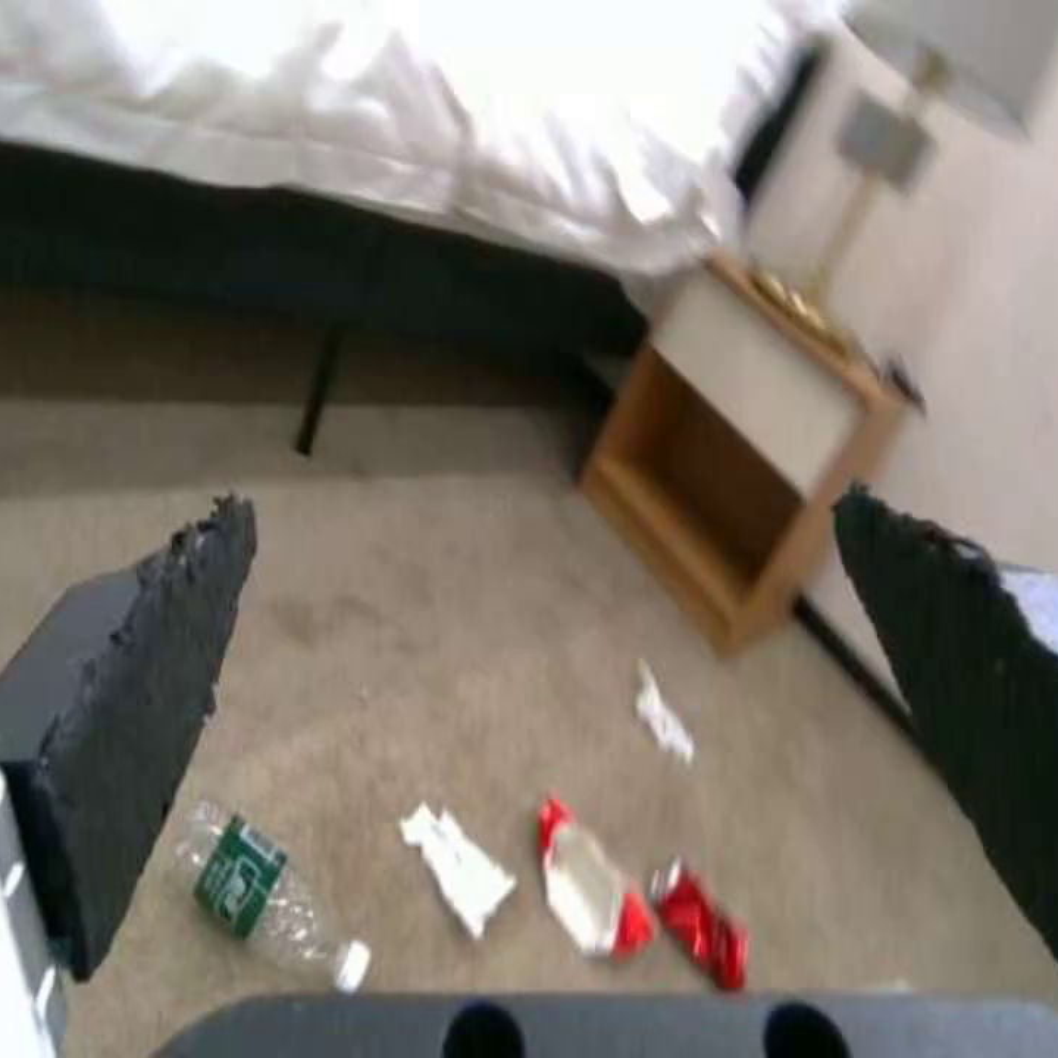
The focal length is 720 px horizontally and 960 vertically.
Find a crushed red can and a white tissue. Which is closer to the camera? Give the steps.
Crushed red can: pixel (703, 925), depth ≈ 80.0 cm
White tissue: pixel (457, 869), depth ≈ 72.0 cm
Depths: 72.0 < 80.0
Closer to the camera: white tissue
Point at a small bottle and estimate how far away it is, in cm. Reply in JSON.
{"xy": [256, 891], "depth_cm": 56.2}
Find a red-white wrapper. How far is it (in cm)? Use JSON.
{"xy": [588, 891], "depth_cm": 75.6}
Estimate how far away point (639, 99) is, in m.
1.07
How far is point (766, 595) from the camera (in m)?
1.33
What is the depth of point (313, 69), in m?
0.72
